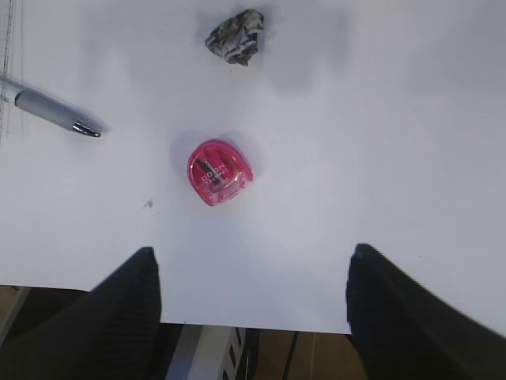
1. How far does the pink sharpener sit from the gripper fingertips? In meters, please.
0.134
